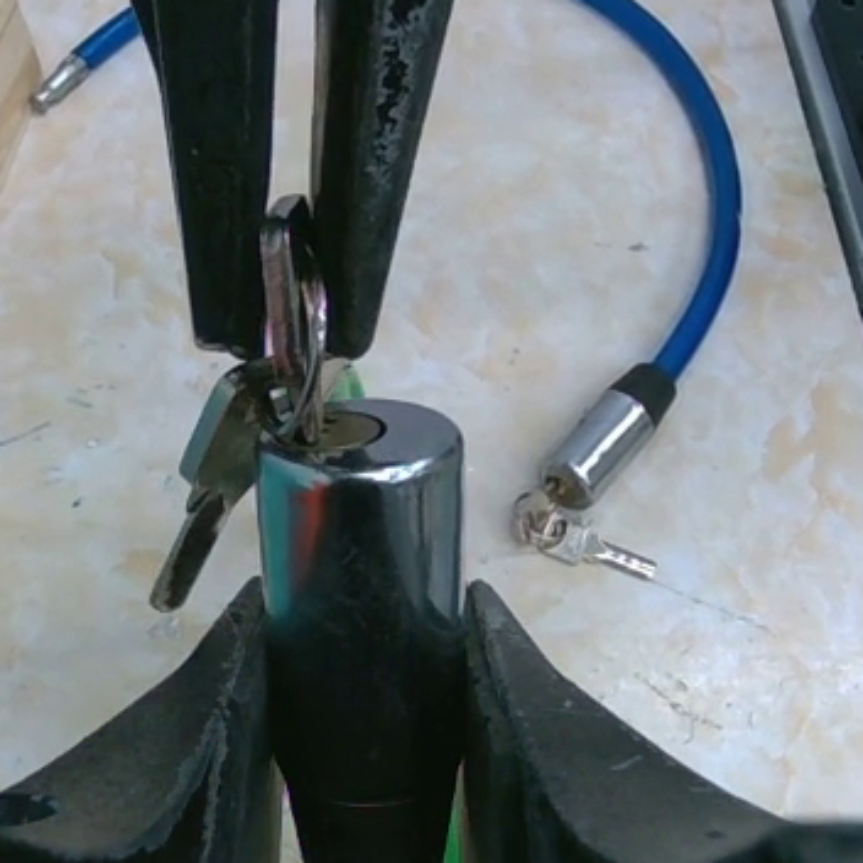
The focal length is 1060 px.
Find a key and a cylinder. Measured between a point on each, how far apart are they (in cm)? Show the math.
Key: pixel (221, 447), depth ≈ 10.9 cm
Cylinder: pixel (359, 496), depth ≈ 9.9 cm
Offset in the image plane ≈ 1.5 cm
Depth offset = 10.9 − 9.9 = 1.0 cm
Total distance = √(offset in the image plane² + depth offset²) = √(1.5² + 1.0²) = 1.8 cm
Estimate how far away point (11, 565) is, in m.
0.378
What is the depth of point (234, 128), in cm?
8.8
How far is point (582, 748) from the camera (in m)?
0.089
